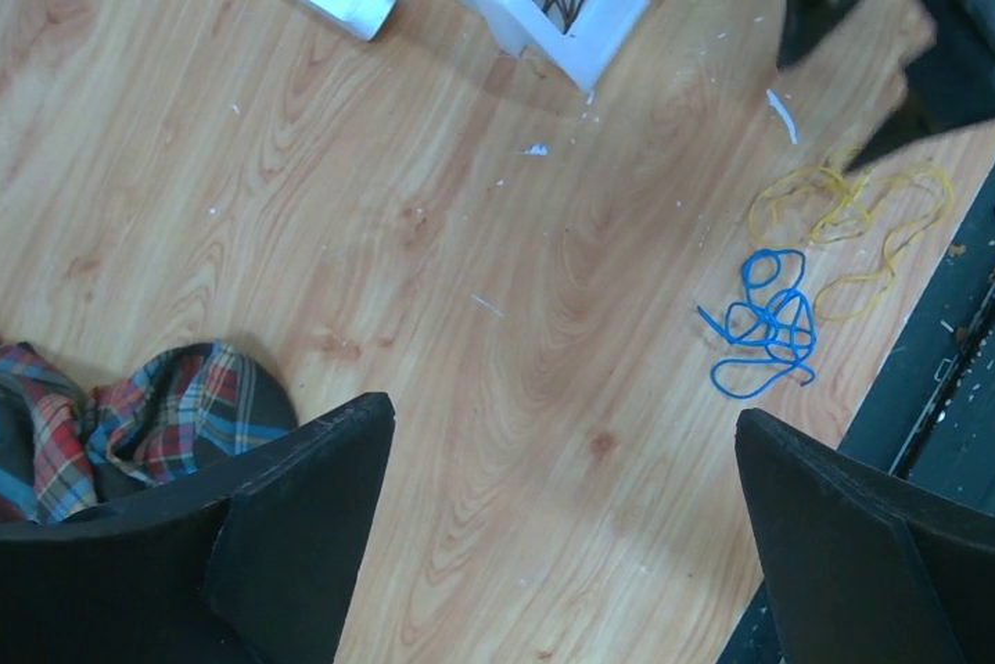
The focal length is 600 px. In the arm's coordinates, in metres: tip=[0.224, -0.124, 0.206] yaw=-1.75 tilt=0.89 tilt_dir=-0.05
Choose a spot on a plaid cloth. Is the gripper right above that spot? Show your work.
Plaid cloth: pixel (71, 447)
Going straight down, the gripper lands at: (617, 373)
Offset right in the image ≈ -0.290 m
Offset up in the image ≈ -0.045 m
Image right, in the arm's axes = (cos(yaw), sin(yaw)) = (cos(-1.75), sin(-1.75)) = (-0.178, -0.984)
Image up, in the arm's axes = (-sin(yaw), cos(yaw)) = (0.984, -0.178)
Move = offset right × image right + offset up × image up = -0.290 × (-0.178, -0.984) + (-0.045) × (0.984, -0.178) = (0.007, 0.293) m
Target = tip + move = (0.224, -0.124) + (0.007, 0.293) = (0.231, 0.169) m
Distance to move = √(0.007² + 0.293²) = 0.293 m
Lined up (within 0.02 m)? 0.293 ≥ 0.02, so no
